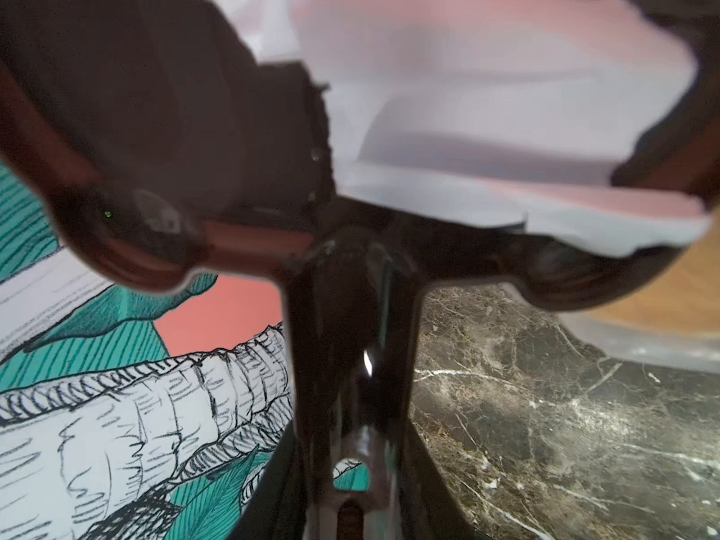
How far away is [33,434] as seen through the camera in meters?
0.245

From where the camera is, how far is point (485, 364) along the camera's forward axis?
0.397 meters

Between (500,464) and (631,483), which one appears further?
(500,464)

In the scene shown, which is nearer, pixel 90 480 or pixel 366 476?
pixel 366 476

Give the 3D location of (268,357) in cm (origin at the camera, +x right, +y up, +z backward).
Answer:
(-12.0, -10.6, -39.6)

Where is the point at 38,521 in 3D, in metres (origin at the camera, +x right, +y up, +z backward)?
(-0.268, -0.196, -0.249)

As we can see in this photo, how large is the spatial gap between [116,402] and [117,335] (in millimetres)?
60

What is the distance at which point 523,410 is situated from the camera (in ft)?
1.223

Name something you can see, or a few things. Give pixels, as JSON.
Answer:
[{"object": "dark dustpan", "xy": [348, 327]}]

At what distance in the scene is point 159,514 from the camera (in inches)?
12.25

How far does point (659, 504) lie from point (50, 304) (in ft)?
1.878

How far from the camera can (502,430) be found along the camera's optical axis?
0.395 m

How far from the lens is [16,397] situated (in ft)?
0.779

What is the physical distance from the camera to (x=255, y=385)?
38.4 centimetres

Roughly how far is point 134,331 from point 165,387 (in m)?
0.064

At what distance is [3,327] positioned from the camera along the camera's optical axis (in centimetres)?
23.2

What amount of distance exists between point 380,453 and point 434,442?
1.524 ft
